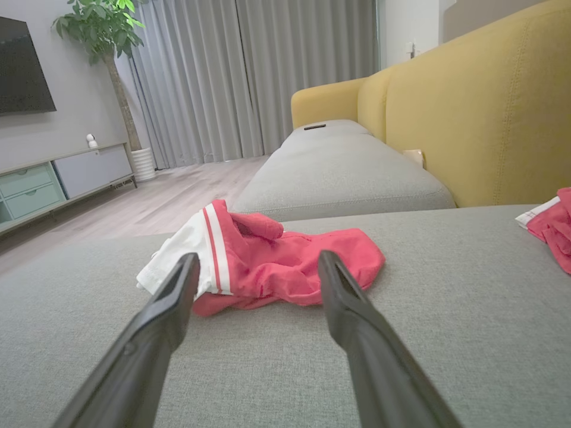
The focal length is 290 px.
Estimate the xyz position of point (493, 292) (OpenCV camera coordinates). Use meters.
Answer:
(0.185, 0.070, 0.272)

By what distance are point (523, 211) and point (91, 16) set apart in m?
3.797

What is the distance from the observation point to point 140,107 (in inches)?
155.00

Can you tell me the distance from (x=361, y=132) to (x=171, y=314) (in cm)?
181.9

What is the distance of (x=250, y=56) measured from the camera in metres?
3.661

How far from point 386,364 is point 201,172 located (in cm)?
351.4

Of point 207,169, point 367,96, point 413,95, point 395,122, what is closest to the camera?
point 413,95

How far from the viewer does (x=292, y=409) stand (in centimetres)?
19.0

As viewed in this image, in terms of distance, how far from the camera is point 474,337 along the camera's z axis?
228 mm

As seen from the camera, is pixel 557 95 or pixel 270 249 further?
pixel 557 95

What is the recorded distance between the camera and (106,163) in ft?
8.767

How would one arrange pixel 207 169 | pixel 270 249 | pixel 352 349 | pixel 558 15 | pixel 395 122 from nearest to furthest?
pixel 352 349 < pixel 270 249 < pixel 558 15 < pixel 395 122 < pixel 207 169

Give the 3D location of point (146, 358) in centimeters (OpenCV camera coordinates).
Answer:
(-3.2, 3.3, 6.1)

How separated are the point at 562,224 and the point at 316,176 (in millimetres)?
570

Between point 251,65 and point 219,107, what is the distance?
0.647 m

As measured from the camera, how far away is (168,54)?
3.728 metres

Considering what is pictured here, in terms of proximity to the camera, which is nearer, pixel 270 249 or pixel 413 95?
pixel 270 249

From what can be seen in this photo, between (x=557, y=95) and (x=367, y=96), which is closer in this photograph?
(x=557, y=95)

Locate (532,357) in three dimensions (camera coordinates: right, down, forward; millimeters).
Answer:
(173, 100, 207)

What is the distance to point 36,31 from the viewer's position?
2.444 metres

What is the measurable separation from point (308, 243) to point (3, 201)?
2289 mm

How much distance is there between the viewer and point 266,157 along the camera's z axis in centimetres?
381.5

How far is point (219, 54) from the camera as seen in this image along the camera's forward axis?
3684 millimetres
